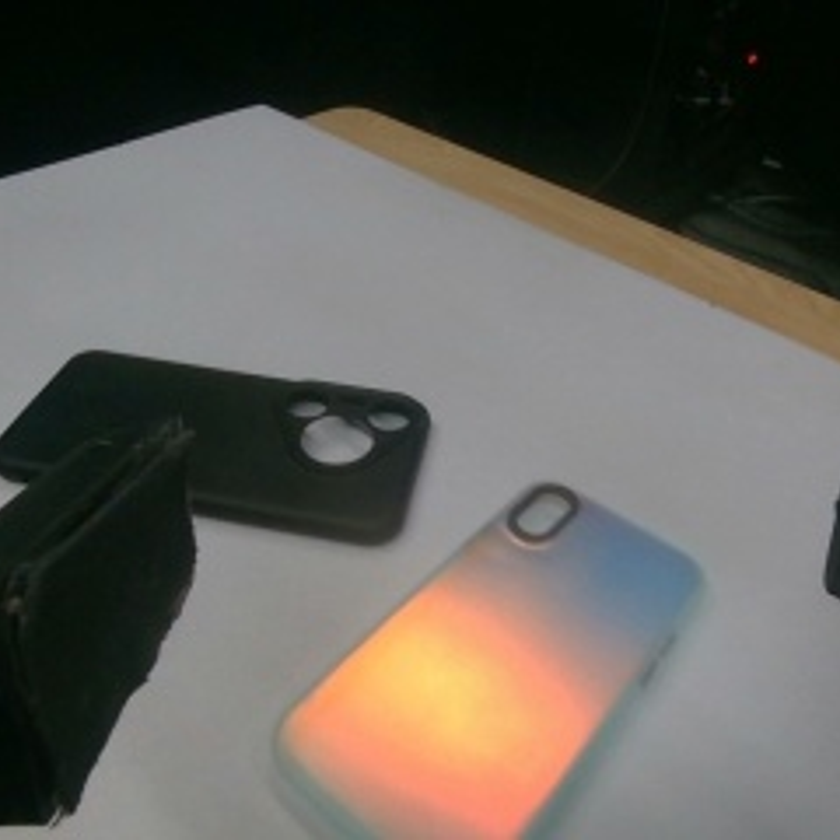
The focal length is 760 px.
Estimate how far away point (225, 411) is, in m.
0.314
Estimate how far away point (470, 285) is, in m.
0.416
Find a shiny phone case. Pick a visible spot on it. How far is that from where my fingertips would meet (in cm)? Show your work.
Where the fingertips would meet: pixel (492, 476), depth ≈ 11.2 cm
Shiny phone case: pixel (498, 691), depth ≈ 23.5 cm
Forward = object depth − fingertip depth = 23.5 − 11.2 = 12.3 cm
Right of the fingertips ≈ 1.2 cm
Down from the fingertips ≈ 7.6 cm
Total distance = √(forward² + right² + down²) = √(12.3² + 1.2² + 7.6²) = 14.5 cm
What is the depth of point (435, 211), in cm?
48.0
